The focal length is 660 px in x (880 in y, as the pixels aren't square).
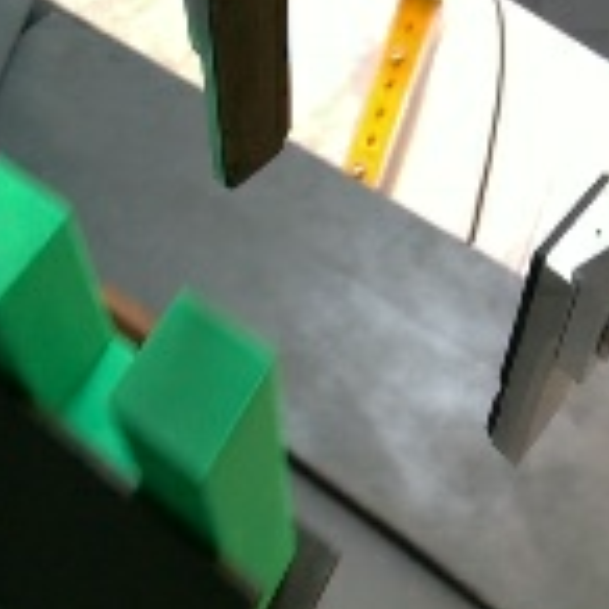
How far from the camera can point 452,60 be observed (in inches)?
23.74

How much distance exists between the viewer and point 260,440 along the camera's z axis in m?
0.171

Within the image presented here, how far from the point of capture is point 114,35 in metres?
0.642

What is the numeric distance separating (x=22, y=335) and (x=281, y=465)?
7.8cm

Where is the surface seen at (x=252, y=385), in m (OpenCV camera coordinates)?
(-0.012, 0.015, 0.158)

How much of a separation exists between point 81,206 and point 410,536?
31.9cm

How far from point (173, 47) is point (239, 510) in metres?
0.541

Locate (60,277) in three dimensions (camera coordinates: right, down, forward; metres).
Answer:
(-0.070, -0.005, 0.192)

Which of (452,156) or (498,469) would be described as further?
(452,156)

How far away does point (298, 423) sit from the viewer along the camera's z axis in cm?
42.4

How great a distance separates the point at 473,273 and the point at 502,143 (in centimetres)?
13.0

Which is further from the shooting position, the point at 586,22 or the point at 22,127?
the point at 22,127

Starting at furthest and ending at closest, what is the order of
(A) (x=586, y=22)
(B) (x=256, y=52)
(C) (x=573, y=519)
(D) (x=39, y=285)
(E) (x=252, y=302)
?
(E) (x=252, y=302)
(C) (x=573, y=519)
(D) (x=39, y=285)
(B) (x=256, y=52)
(A) (x=586, y=22)

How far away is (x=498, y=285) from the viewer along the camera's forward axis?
1.602 ft

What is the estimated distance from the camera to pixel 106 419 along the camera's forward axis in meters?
0.208

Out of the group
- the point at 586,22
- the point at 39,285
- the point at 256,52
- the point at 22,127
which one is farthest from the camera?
the point at 22,127

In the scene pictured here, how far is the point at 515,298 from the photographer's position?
0.482 m

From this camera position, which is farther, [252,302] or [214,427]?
[252,302]

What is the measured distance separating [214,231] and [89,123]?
0.148 m

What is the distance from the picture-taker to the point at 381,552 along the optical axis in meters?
0.371

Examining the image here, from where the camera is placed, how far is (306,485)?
401 millimetres

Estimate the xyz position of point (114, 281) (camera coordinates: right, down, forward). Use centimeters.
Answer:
(-13.8, -1.2, 48.5)

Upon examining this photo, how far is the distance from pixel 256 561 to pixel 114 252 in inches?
13.27
